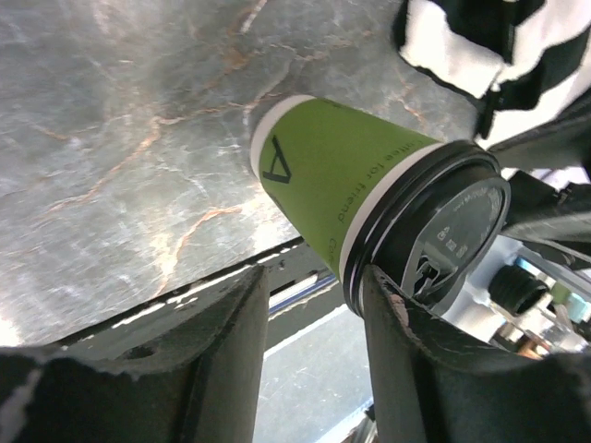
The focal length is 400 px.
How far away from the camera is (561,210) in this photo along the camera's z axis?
0.572 ft

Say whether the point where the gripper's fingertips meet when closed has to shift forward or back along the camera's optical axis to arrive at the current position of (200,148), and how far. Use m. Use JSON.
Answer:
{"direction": "forward", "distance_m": 0.058}

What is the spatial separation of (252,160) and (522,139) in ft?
0.467

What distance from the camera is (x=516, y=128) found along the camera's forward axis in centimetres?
35.8

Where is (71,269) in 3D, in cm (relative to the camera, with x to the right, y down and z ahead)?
(-10.9, 2.3, 20.1)

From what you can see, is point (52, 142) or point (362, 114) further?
point (362, 114)

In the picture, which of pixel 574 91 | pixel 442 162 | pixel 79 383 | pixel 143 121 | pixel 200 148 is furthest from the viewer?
pixel 574 91

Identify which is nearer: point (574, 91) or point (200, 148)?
point (200, 148)

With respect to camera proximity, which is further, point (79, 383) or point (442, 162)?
point (442, 162)

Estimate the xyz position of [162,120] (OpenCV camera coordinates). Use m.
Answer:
(-0.060, -0.046, 0.187)

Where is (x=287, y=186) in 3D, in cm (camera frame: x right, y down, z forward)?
(-0.4, -1.7, 19.5)

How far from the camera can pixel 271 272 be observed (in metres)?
0.305

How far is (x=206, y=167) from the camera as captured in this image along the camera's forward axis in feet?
0.707

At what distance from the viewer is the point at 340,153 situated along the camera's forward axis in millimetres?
173

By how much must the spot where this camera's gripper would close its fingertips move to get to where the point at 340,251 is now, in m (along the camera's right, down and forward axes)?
(0.011, -0.007, 0.009)

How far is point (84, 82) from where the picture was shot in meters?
0.159

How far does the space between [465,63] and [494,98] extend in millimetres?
79

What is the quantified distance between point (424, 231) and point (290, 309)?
0.727 feet

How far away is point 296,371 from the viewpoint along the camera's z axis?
0.431 metres

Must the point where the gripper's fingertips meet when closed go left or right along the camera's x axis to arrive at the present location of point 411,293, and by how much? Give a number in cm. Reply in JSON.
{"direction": "right", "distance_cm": 3.9}

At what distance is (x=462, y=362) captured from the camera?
0.062 metres

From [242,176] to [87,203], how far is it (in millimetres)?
82

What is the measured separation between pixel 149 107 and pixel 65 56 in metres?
0.037

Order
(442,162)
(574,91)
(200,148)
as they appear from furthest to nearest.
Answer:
(574,91) > (200,148) > (442,162)

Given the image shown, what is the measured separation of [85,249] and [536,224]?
217mm

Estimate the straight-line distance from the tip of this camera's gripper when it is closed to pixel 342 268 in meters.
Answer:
0.015

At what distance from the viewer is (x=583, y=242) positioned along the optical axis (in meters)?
0.198
